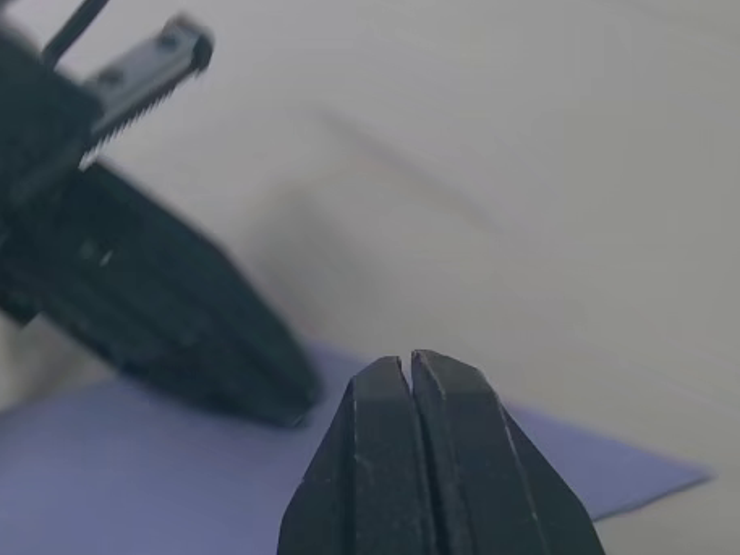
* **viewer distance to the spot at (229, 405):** 5.0 inches
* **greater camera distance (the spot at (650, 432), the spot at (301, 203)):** The spot at (301, 203)
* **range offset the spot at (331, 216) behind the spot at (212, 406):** 2.1 inches
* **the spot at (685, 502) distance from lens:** 4.1 inches
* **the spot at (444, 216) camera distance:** 6.9 inches
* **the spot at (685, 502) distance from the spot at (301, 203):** 5.1 inches
